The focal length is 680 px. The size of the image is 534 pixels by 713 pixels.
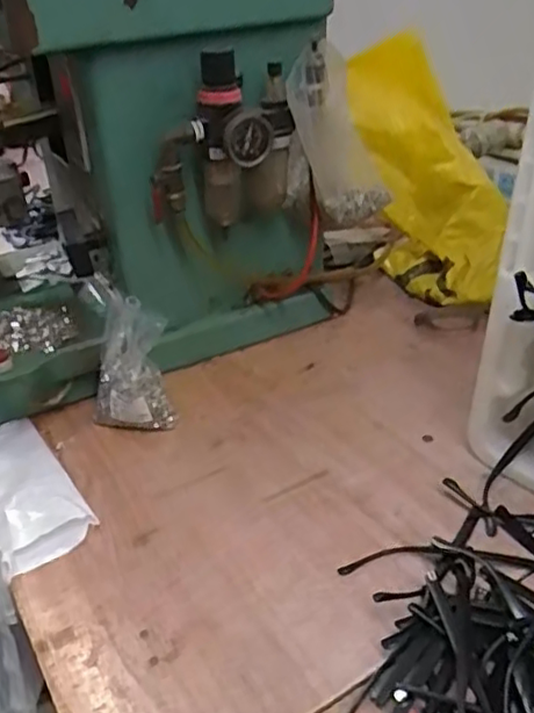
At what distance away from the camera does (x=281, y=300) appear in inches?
28.61

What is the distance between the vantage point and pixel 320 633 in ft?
1.402

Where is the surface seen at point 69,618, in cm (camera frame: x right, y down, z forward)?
(-13.2, 17.4, 44.9)

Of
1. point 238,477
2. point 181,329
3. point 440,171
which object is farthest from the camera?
point 440,171

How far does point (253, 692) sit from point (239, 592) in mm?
72

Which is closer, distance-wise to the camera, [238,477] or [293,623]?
[293,623]

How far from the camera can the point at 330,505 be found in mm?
529

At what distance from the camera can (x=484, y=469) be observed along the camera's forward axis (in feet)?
1.837

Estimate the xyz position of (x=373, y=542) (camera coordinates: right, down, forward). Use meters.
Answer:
(0.076, 0.134, 0.489)

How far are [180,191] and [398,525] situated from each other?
331 millimetres

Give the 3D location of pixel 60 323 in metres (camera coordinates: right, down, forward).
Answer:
(-0.205, -0.033, 0.673)

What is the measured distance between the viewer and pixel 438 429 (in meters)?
0.602

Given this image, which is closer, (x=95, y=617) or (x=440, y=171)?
(x=95, y=617)

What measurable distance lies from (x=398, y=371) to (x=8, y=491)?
1.244ft

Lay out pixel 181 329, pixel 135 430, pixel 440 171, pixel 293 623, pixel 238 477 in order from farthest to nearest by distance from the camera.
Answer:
pixel 440 171
pixel 181 329
pixel 135 430
pixel 238 477
pixel 293 623

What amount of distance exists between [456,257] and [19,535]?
548 mm

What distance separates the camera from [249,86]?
2.010 ft

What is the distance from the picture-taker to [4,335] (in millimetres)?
645

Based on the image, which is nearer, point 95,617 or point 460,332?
point 95,617

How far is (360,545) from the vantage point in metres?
0.487

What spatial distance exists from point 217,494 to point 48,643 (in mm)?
169

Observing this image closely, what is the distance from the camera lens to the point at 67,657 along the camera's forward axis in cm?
42.4

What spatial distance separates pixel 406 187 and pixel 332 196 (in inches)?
8.62
